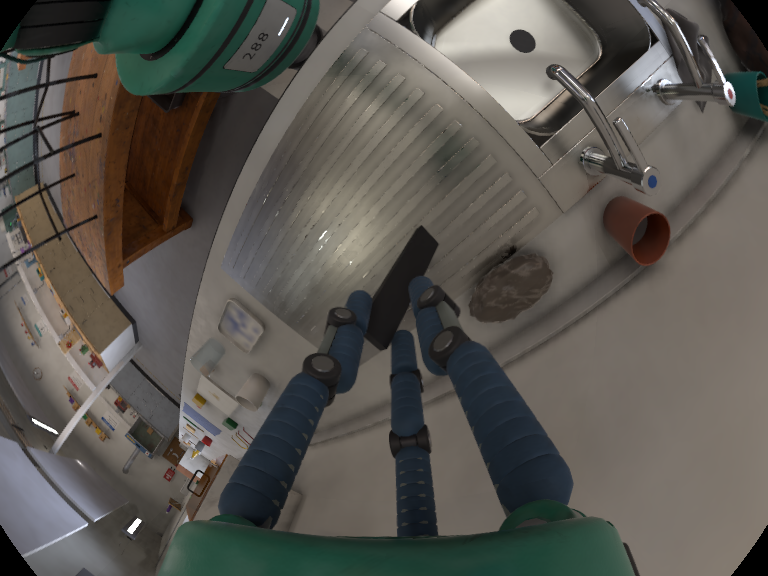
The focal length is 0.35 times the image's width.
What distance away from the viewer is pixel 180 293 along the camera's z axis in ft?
6.988

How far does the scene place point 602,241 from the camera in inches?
13.46

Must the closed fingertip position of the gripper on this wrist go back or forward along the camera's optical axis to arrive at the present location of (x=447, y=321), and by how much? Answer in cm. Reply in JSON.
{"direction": "back", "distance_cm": 5.9}

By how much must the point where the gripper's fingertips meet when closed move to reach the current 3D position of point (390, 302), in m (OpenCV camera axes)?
(-0.002, -0.009, 0.022)

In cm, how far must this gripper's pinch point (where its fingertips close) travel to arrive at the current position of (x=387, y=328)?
1.6

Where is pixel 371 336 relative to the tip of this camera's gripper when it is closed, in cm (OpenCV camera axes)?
(-1.5, 1.2, 0.4)

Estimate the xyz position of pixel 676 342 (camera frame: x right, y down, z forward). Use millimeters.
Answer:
(368, 69, 193)

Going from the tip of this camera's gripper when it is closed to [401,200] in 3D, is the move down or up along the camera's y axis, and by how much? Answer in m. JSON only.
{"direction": "up", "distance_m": 0.150}

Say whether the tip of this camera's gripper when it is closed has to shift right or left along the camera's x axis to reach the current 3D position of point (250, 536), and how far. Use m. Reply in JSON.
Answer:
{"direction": "left", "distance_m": 0.022}

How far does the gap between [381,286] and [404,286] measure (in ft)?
0.063

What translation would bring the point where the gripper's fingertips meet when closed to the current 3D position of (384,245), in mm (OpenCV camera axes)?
(-6, -88, 272)

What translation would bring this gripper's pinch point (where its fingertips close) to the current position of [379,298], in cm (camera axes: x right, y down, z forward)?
(-1.0, -1.2, 1.7)

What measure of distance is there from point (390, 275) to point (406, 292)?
1.8 cm

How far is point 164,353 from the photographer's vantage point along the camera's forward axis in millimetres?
3077

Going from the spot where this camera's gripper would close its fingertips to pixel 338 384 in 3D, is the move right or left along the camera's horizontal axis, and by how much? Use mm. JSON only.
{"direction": "left", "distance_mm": 24}

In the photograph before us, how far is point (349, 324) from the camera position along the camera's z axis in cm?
13.1

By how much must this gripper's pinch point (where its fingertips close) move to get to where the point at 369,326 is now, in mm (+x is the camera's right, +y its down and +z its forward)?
(-16, 5, 5)

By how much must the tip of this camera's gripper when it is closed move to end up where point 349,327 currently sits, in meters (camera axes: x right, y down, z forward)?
(-0.023, 0.000, -0.038)

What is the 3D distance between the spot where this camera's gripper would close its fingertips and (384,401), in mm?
585

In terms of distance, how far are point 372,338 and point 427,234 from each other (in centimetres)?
11.9
